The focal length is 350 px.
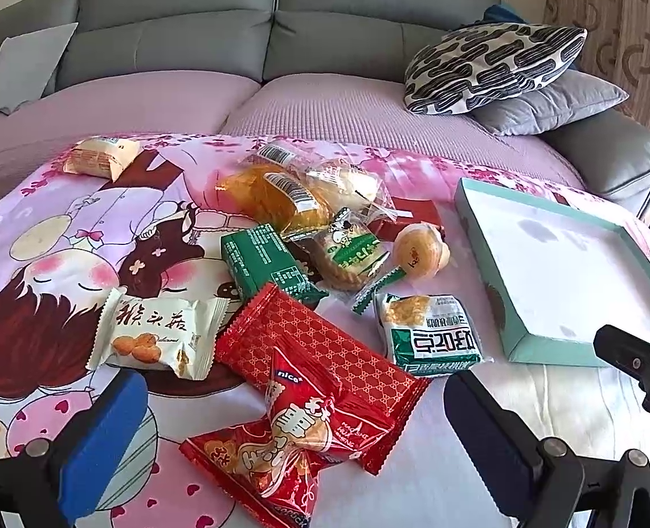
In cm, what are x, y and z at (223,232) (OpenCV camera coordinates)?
(-8.7, -2.7, 29.1)

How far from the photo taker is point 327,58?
2.962 ft

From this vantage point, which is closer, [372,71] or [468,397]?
[468,397]

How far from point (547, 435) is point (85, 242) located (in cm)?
37.8

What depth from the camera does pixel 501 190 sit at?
37.7 centimetres

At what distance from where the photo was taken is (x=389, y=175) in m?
0.414

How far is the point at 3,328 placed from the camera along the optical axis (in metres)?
0.170

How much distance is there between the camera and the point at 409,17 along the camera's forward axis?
0.887 metres

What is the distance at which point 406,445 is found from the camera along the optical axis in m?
0.171

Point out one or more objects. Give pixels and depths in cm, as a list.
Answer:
- grey sofa (181,23): 84.1 cm
- green-white pack (432,336): 20.5 cm
- white biscuit pack (159,330): 18.9 cm
- red patterned packet (329,353): 19.2 cm

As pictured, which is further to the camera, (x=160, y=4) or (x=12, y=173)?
(x=160, y=4)

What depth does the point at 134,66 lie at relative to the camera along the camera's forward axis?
840 millimetres

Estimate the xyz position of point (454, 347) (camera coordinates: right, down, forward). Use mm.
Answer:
(79, 50, 199)

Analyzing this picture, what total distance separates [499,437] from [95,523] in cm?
18.1

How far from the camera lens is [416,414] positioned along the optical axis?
187 mm

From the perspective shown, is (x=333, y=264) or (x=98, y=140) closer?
(x=333, y=264)

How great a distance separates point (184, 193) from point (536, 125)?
687 mm

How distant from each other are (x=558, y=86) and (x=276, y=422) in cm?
82.5
